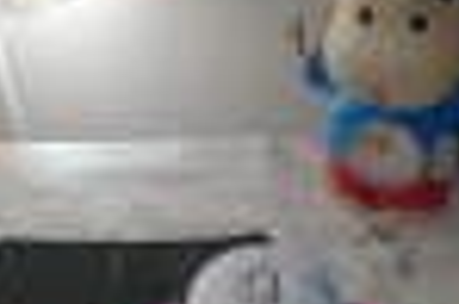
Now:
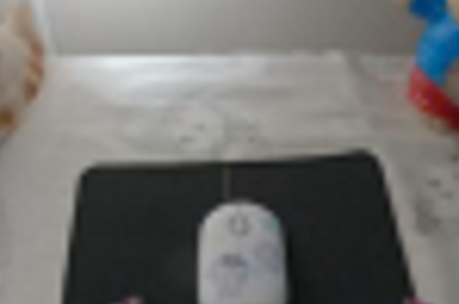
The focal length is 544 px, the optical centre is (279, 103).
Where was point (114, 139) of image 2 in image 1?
[29, 216]
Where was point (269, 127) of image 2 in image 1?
[171, 209]
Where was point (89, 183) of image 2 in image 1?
out of view
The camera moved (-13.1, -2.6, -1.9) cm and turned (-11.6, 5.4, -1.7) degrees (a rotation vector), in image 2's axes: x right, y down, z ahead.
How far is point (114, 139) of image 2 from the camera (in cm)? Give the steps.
Match in image 1: (29, 216)
Lens distortion: too large to triangulate
Estimated depth ≈ 45.9 cm
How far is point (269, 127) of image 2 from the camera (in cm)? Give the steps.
Match in image 1: (171, 209)
Lens distortion: small
Corrected for the turn = (171, 209) rotated by (11.6, -5.4, 1.7) degrees = (117, 95)
Parallax in x = 117 - 269 = -152 px
Pixels from centre = 117 - 279 = -162 px
Depth = (focal length * move right - pixels from centre * move ahead) / parallax = (544 * (-13.1) - (-162) * (-1.9)) / (-152) = (-7126.4 - 307.8) / (-152) = -7434.2 / (-152) = 48.9 cm
